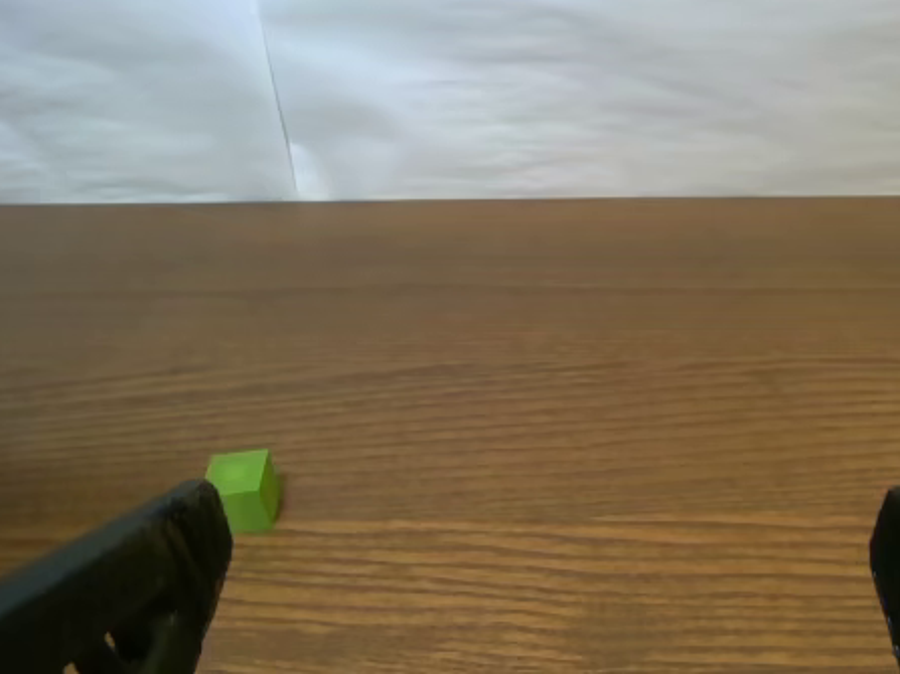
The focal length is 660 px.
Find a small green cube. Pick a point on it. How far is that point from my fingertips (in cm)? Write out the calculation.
Where the fingertips would meet: pixel (553, 514), depth ≈ 9.8 cm
Small green cube: pixel (242, 475), depth ≈ 29.9 cm
Ahead = object depth − fingertip depth = 29.9 − 9.8 = 20.1 cm
Right of the fingertips ≈ -14.1 cm
Down from the fingertips ≈ 4.3 cm
Distance = √(ahead² + right² + down²) = √(20.1² + (-14.1)² + 4.3²) = 24.9 cm
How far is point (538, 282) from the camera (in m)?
0.495
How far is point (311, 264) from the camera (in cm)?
52.0
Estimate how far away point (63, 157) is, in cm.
60.5
